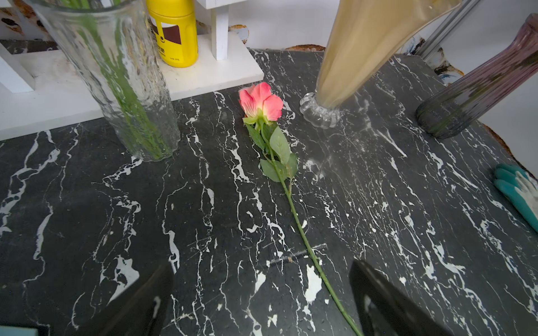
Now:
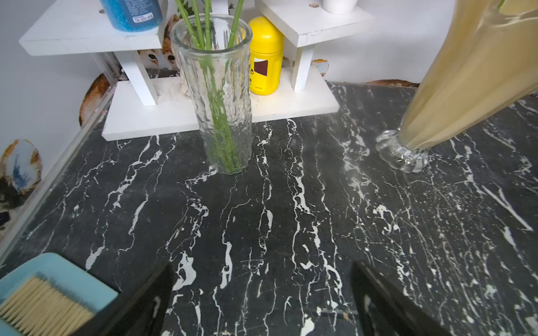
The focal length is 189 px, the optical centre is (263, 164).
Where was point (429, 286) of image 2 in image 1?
[347, 215]
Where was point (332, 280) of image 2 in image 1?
[276, 234]
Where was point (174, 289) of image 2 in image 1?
[113, 297]
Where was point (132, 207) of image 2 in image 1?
[30, 227]
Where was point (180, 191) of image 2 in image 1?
[98, 192]
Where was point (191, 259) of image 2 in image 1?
[129, 260]
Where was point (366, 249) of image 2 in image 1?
[301, 200]
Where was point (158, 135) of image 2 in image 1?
[49, 130]
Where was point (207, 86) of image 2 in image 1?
[96, 59]
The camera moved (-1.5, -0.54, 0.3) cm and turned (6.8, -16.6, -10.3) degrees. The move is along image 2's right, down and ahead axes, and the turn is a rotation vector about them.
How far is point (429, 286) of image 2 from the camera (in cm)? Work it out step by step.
Same point in image 1: (347, 215)
Lens distortion: small, but non-square pixels can throw off triangulation
Depth by eye ≈ 24.7 cm
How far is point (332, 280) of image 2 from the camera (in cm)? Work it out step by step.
Same point in image 1: (276, 234)
Lens distortion: small, but non-square pixels can throw off triangulation
Depth by eye ≈ 24.6 cm
